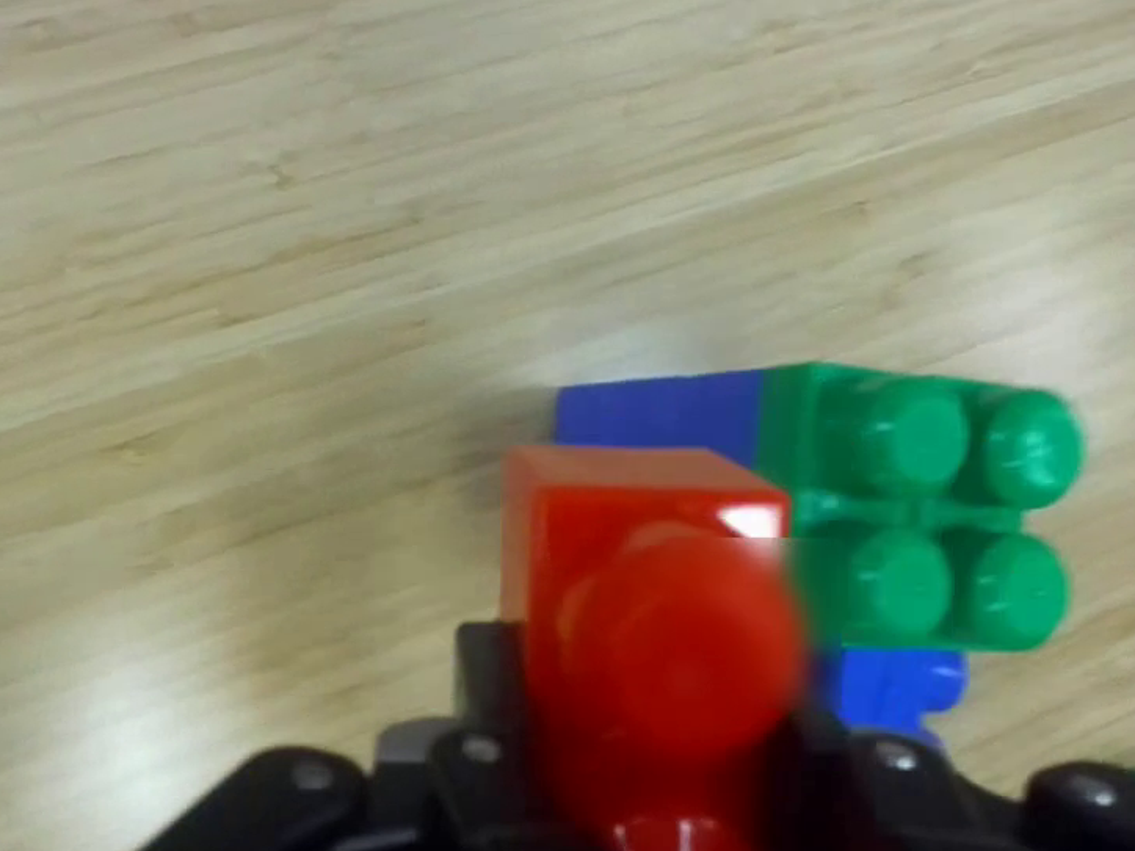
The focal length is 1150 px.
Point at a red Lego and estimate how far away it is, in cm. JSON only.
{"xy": [645, 579], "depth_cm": 13.3}
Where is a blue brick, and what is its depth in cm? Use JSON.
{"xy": [657, 411], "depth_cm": 30.7}
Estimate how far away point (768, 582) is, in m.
0.14
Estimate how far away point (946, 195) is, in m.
0.40
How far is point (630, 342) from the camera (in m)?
0.37
